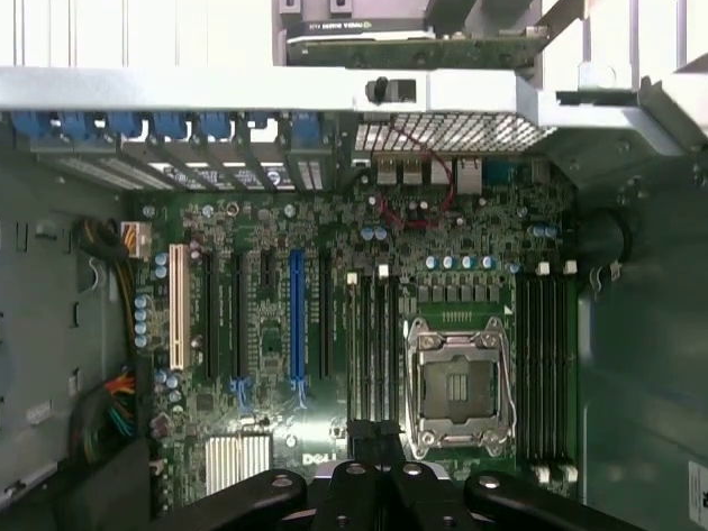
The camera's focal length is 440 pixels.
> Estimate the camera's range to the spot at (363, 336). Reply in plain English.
The spot at (363, 336) has a depth from the camera of 32.1cm.
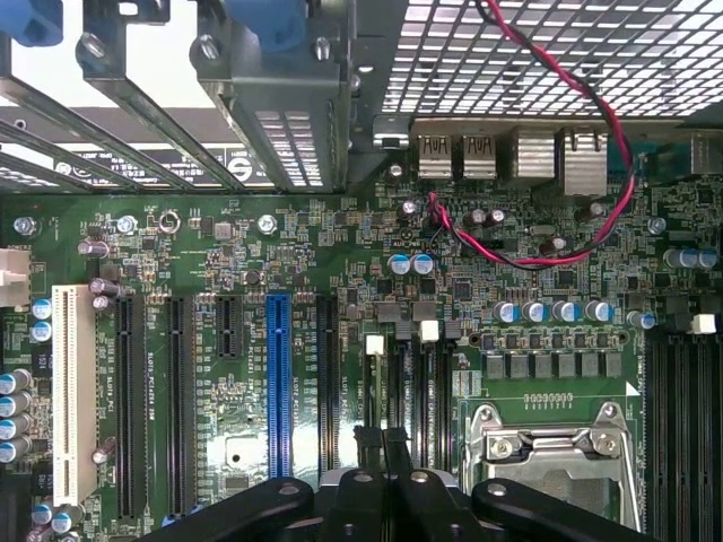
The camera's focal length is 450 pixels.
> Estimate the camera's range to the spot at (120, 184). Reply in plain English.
The spot at (120, 184) has a depth from the camera of 17.4cm.
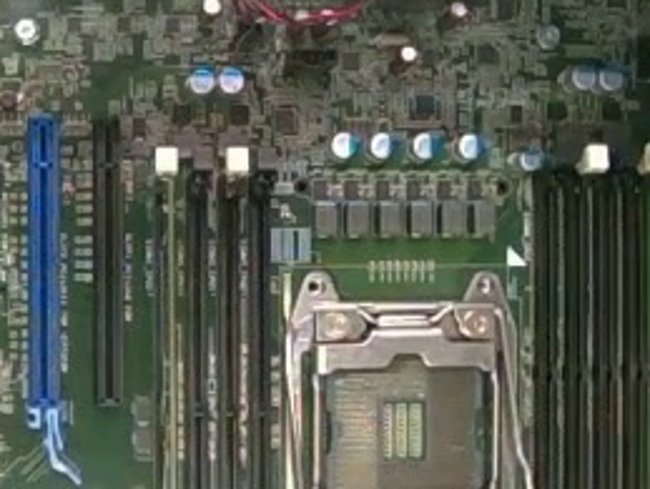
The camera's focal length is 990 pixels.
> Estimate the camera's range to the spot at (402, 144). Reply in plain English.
The spot at (402, 144) has a depth from the camera of 33.6cm.
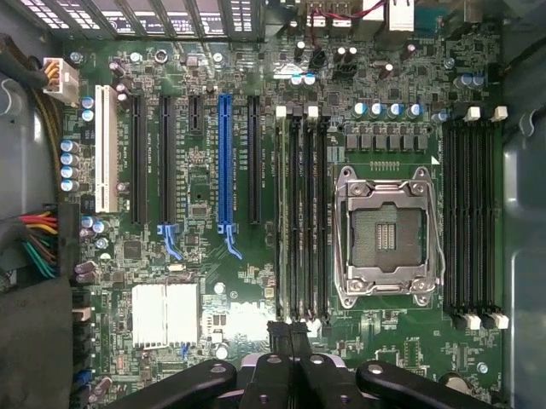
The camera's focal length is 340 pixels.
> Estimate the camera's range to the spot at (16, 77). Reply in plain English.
The spot at (16, 77) has a depth from the camera of 18.5cm.
